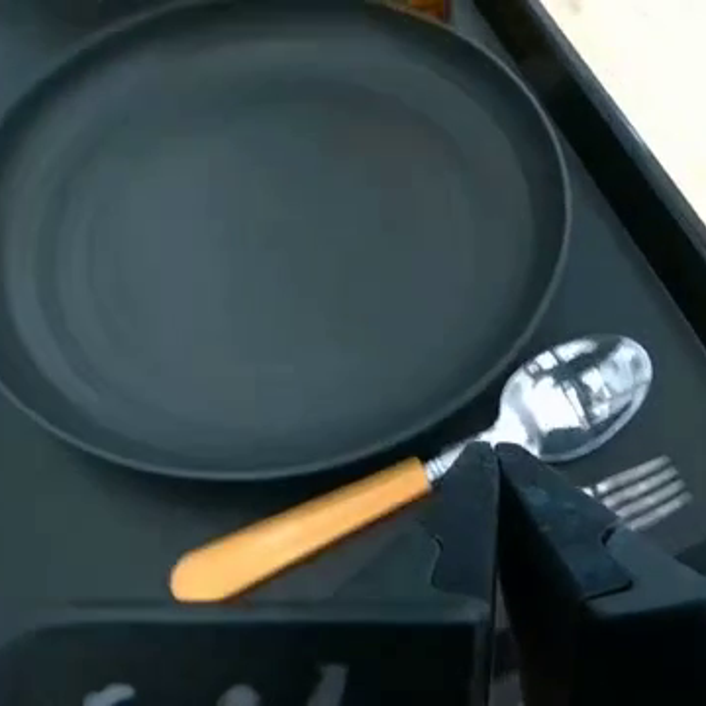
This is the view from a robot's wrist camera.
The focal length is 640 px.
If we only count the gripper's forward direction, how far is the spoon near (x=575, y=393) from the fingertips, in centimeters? Approximately 11.9 centimeters
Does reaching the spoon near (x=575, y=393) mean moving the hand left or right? Right
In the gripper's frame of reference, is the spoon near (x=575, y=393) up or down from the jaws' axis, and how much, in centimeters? Down by 3.9 centimeters
